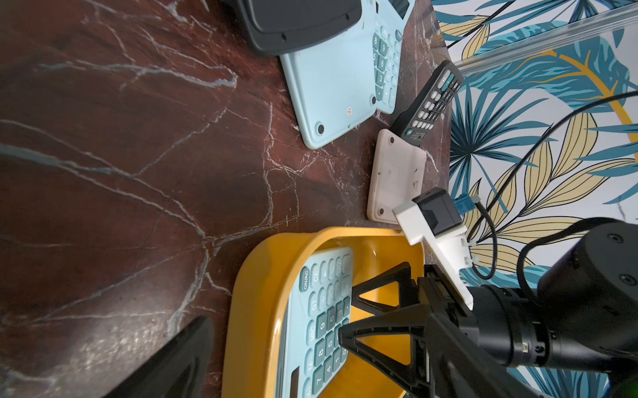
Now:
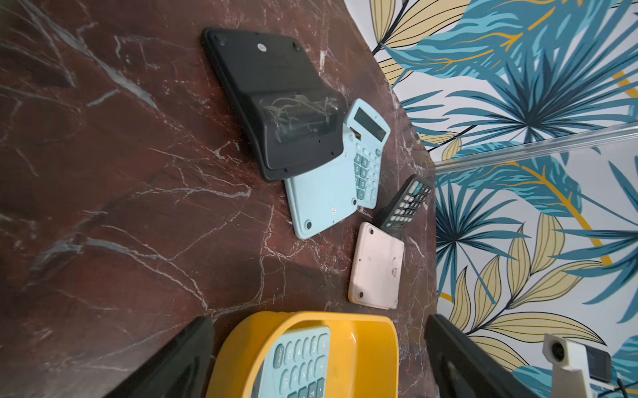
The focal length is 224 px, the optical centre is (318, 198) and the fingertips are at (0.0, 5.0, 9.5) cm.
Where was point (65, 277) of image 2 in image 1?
out of view
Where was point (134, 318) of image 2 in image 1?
[102, 255]
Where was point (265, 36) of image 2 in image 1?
out of view
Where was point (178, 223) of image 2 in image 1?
[133, 121]
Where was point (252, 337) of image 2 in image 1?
[273, 264]
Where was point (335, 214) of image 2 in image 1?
[350, 116]
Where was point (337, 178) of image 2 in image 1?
[352, 65]
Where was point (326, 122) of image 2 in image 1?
out of view
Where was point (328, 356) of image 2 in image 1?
[352, 275]
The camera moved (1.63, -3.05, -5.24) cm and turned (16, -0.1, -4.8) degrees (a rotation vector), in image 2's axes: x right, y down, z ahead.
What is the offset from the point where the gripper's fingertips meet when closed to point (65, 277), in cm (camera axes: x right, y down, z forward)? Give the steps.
Same point in image 1: out of view, so can't triangulate
Depth ≈ 13.0 cm
Right of the camera ≈ -14.8 cm
Down from the camera ≈ 4.3 cm
From the fingertips = (right, down, depth) - fingertips = (-14.8, 4.3, 13.0) - (0.0, 5.0, 9.5) = (-14.8, -0.7, 3.5) cm
If I closed now, would that point be between the fingertips? no
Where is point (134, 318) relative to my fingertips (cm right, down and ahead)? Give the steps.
Same point in image 1: (102, 255)
Lens distortion: small
Corrected for the turn = (102, 255) rotated by (-16, 0.1, 4.8) degrees = (72, 307)
Disparity in x = 72 - 134 = -62 px
Pixels from centre = 72 - 318 = -246 px
Depth = (focal length · move right - pixels from centre · move ahead) / disparity = (224 · 1.63 - (-246) · (-5.24)) / (-62) = (365.12 - 1289.04) / (-62) = -923.92 / (-62) = 14.9 cm
Right of the camera ≈ -12.3 cm
Down from the camera ≈ 7.6 cm
From the fingertips = (right, down, depth) - fingertips = (-12.3, 7.6, 14.9) - (0.0, 5.0, 9.5) = (-12.3, 2.6, 5.4) cm
If I closed now, would that point be between the fingertips? no
